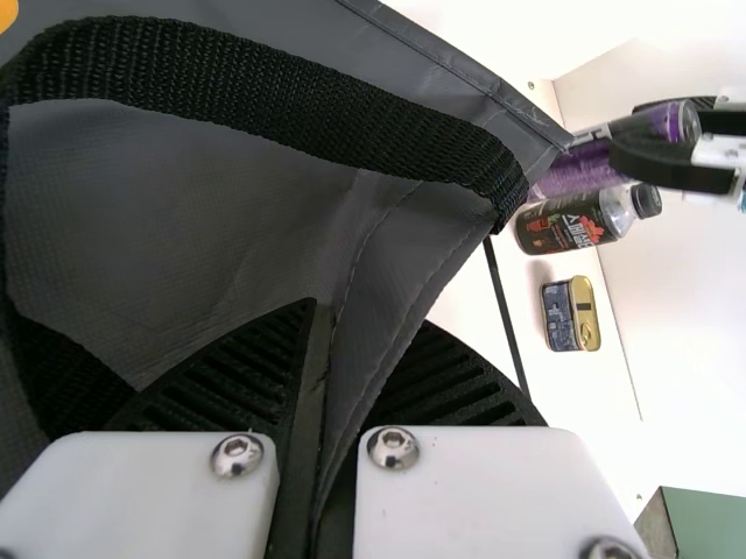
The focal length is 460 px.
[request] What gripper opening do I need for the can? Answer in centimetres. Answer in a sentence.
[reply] My estimate is 6.6 centimetres.
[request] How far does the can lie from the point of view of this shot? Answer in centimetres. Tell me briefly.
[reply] 56.8 centimetres or so.
